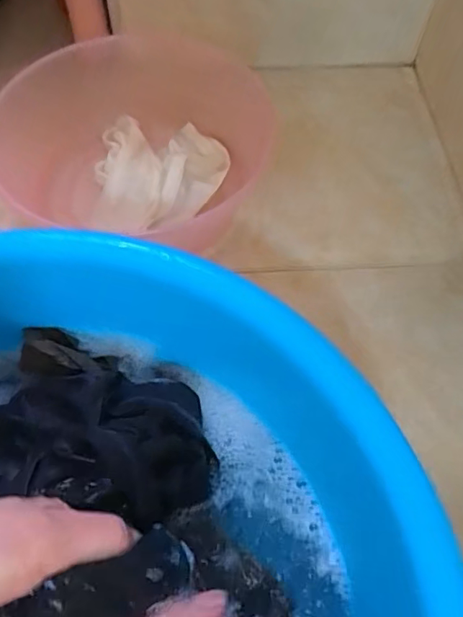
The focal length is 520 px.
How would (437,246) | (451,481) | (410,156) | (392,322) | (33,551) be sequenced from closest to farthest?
(33,551)
(451,481)
(392,322)
(437,246)
(410,156)

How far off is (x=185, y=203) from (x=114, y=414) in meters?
0.305

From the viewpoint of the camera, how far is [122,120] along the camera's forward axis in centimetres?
64.3

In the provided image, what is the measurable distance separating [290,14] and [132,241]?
474mm

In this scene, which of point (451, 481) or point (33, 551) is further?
point (451, 481)

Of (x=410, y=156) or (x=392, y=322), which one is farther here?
(x=410, y=156)

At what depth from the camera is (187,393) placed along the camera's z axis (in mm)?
385

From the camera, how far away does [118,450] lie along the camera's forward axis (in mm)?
322

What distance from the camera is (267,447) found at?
392 millimetres

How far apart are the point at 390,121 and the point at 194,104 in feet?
0.892

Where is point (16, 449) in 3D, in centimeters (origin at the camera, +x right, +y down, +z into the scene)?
(-14.6, 9.6, 35.3)

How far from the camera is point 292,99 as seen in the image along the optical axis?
75.8 cm

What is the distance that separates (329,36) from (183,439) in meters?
0.603

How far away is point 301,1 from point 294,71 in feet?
0.341

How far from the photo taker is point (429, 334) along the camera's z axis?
0.529 metres

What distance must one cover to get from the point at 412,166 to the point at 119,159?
0.361 metres

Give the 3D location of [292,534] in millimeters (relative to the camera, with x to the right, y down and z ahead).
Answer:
(43, 159, 362)

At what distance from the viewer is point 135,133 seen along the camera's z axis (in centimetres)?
61.9

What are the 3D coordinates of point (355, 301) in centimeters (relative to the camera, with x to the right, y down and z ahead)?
(13.1, -0.7, 55.0)

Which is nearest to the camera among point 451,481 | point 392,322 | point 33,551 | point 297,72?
point 33,551

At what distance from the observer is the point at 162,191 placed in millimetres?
590

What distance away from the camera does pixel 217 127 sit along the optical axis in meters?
0.646

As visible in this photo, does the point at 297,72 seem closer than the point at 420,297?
No
